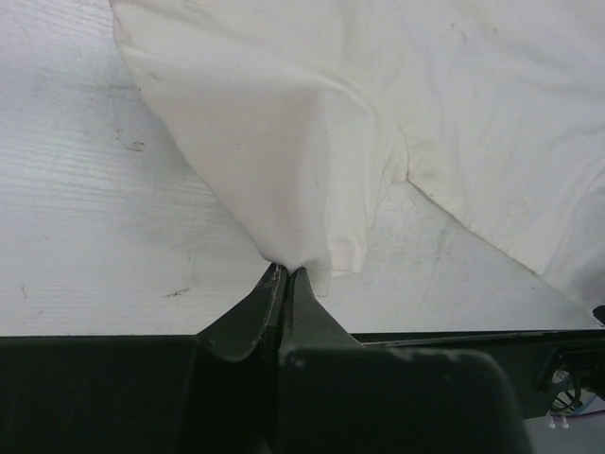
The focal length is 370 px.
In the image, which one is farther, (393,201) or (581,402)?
(581,402)

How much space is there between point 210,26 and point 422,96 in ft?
0.490

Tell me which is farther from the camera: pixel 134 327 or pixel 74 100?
pixel 134 327

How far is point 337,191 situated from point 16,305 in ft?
0.728

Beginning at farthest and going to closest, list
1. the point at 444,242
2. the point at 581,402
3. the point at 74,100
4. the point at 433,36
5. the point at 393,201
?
1. the point at 581,402
2. the point at 444,242
3. the point at 393,201
4. the point at 433,36
5. the point at 74,100

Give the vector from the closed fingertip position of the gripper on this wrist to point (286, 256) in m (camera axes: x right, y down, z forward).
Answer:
(0.000, -0.007, 0.000)

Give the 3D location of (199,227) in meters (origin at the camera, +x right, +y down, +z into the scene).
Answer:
(-0.068, -0.003, 0.253)

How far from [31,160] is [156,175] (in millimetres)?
66

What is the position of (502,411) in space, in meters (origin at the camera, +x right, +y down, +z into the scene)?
(0.016, 0.015, 0.030)

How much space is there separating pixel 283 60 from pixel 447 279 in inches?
9.65

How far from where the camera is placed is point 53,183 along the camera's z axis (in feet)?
0.700

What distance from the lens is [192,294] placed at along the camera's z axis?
0.272m

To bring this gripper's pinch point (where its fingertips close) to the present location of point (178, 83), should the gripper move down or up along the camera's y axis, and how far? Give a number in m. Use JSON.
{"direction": "up", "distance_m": 0.099}

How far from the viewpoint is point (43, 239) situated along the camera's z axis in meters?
0.224

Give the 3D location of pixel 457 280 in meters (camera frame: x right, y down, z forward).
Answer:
(0.149, 0.047, 0.353)

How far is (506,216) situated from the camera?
1.107 ft

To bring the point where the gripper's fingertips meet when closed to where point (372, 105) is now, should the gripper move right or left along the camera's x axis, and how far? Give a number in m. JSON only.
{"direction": "right", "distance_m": 0.054}

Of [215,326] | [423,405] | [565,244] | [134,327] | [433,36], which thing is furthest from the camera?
[565,244]

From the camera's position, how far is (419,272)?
334mm

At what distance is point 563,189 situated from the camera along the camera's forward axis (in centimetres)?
34.7

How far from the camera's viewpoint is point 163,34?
199 millimetres

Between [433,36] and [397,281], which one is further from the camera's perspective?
[397,281]

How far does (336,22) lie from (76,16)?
142 millimetres

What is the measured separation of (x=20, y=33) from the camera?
182 millimetres

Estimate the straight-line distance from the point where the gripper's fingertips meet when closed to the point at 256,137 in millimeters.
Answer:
107

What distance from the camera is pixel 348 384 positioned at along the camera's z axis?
31mm

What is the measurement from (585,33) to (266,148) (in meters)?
0.267
